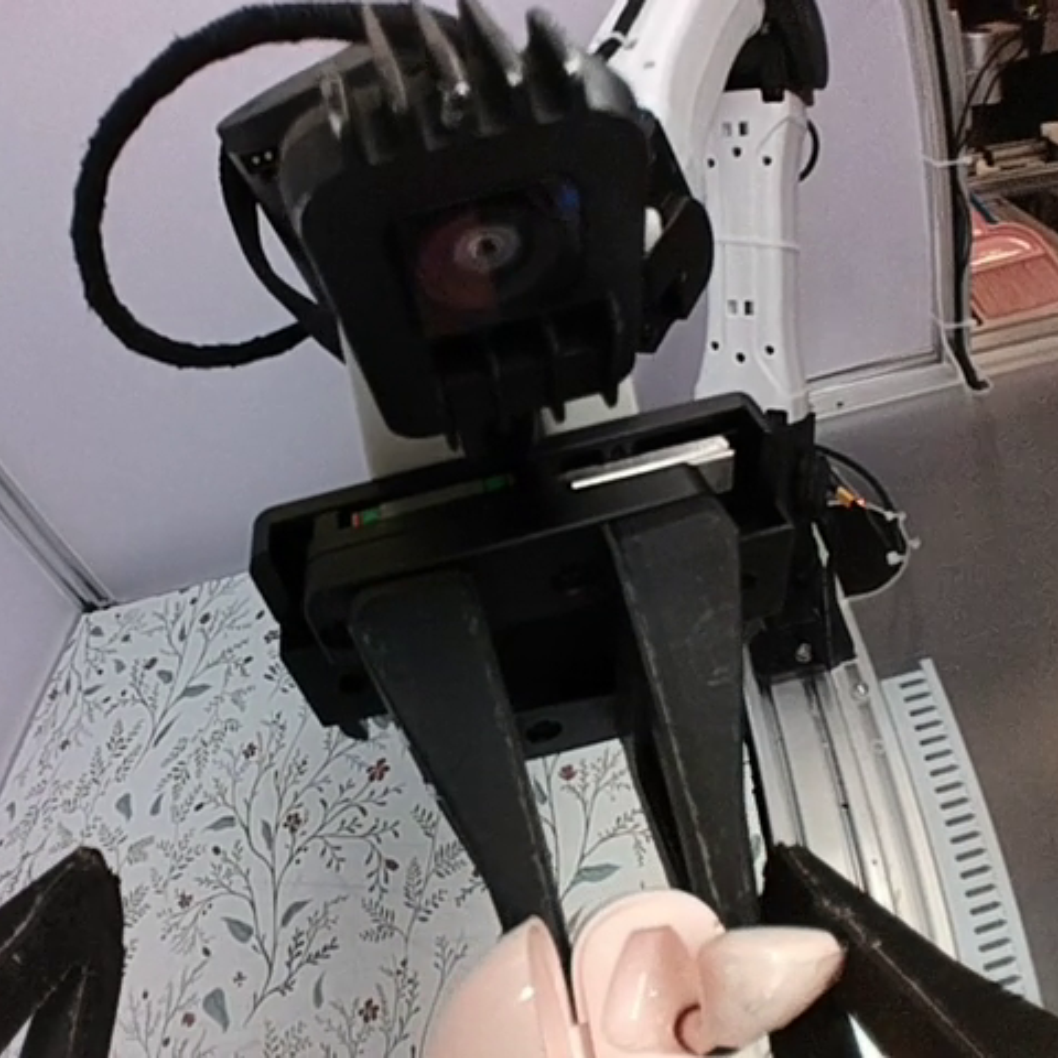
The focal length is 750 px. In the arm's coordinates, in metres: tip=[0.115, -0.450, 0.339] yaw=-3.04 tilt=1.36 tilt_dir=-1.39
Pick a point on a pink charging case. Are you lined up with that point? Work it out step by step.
Pink charging case: at (666, 981)
Spot straight below the gripper: below the picture
Error right in the picture ≈ 0.029 m
Error up in the picture ≈ -0.016 m (measured parallel to the ground, though from here the point appears above the landing spot)
Picture right, in the arm's axes = (cos(yaw), sin(yaw)) = (cos(-3.04), sin(-3.04)) = (-0.995, -0.101)
Picture up, in the arm's axes = (-sin(yaw), cos(yaw)) = (0.101, -0.995)
Move = error right × picture right + error up × picture up = 0.029 × (-0.995, -0.101) + (-0.016) × (0.101, -0.995) = (-0.030, 0.013) m
Target = tip + move = (0.115, -0.450) + (-0.030, 0.013) = (0.085, -0.437) m
Distance to move = √((-0.030)² + 0.013²) = 0.033 m
Lined up (within 0.02 m)? 0.033 ≥ 0.02, so no
